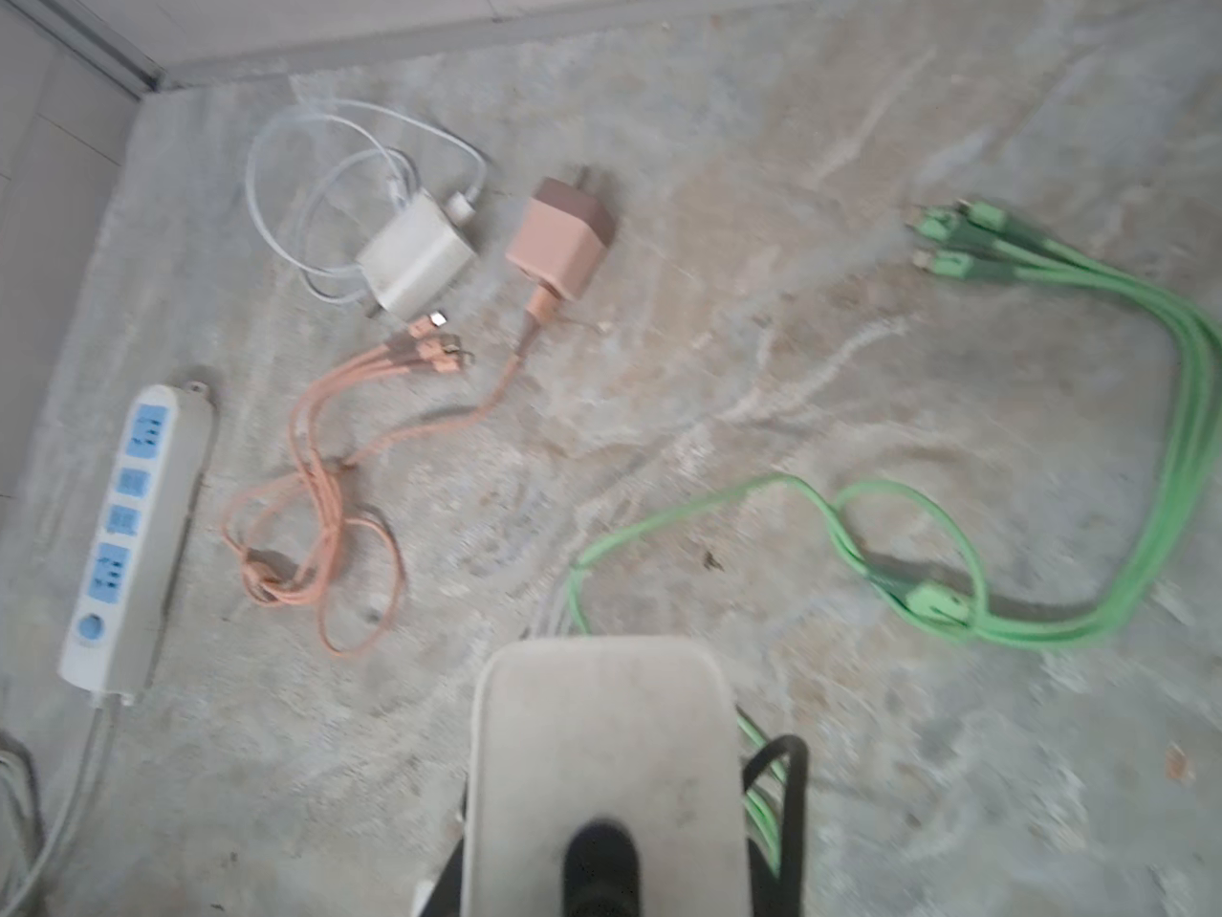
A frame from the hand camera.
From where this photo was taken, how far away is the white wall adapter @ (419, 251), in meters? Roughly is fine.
0.37 meters
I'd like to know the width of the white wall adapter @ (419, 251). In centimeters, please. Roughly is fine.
6 centimeters
